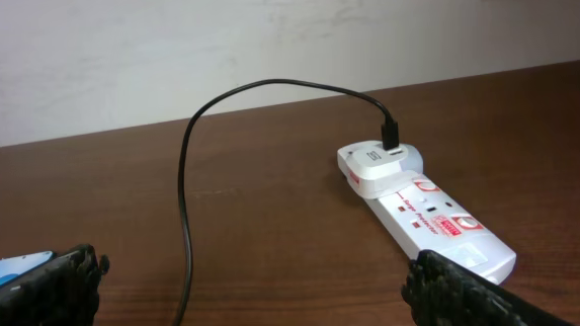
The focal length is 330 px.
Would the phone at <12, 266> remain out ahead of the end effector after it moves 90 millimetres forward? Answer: Yes
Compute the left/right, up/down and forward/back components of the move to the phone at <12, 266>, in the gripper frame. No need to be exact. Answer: 27 centimetres to the left, 20 centimetres down, 19 centimetres forward
